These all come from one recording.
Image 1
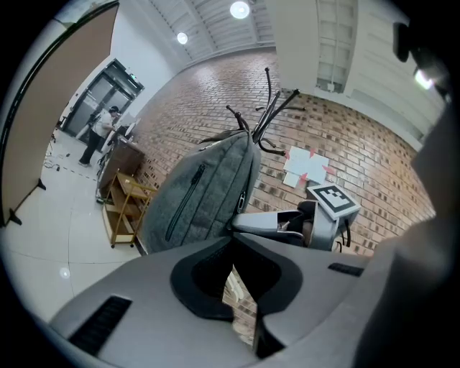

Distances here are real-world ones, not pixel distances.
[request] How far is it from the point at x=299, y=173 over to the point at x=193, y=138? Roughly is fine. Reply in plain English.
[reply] About 108 centimeters.
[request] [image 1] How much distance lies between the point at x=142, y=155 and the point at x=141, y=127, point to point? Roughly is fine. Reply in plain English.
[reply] Straight line: 146 centimeters.
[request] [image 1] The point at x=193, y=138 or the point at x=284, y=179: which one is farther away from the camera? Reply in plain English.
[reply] The point at x=193, y=138 is further.
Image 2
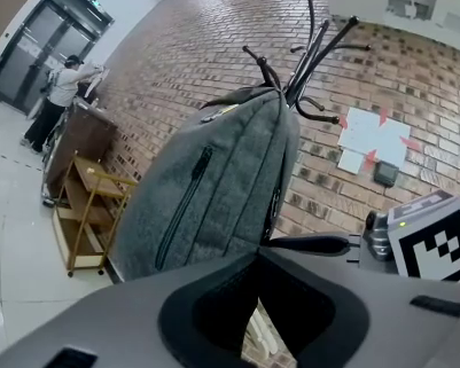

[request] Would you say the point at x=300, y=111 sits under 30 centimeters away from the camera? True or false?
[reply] false
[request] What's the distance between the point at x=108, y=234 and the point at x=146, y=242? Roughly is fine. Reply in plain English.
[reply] ~139 centimeters
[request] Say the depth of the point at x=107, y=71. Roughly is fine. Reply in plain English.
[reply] 262 centimeters from the camera.
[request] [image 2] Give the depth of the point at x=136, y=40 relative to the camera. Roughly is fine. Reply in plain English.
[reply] 243 centimeters from the camera.
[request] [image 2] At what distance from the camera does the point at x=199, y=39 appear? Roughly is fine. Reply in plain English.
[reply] Somewhere near 138 centimeters.
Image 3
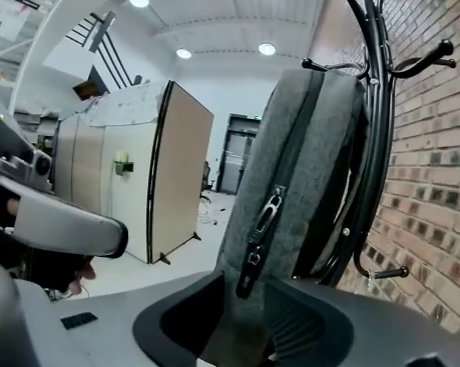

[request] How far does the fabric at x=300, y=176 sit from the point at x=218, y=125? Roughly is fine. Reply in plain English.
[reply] Just about 523 centimeters.
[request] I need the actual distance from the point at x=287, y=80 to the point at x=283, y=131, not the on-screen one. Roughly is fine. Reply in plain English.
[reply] Close to 7 centimeters.
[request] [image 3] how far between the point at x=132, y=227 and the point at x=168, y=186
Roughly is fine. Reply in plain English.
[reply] roughly 56 centimeters
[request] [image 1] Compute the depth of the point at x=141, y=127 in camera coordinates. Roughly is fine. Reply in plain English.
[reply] 204 centimeters.
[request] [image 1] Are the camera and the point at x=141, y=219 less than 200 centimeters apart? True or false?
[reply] true
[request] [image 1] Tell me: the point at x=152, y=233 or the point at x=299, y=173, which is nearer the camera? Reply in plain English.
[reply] Closer: the point at x=152, y=233
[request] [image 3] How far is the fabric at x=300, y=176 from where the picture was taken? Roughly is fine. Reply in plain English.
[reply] Estimated at 10 centimeters.
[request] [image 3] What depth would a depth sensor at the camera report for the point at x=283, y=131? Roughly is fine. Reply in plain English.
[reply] 11 centimeters.
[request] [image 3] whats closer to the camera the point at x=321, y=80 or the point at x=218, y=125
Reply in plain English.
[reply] The point at x=321, y=80 sits closer.
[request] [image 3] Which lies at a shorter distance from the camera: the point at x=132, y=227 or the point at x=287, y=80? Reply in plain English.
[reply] The point at x=287, y=80.
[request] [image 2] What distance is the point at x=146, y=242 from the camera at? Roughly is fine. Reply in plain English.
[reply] Roughly 21 centimeters from the viewpoint.
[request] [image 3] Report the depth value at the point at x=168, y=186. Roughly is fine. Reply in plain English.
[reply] That's 147 centimeters.
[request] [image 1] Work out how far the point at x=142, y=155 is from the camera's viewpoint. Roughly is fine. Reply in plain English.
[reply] I'd estimate 134 centimeters.
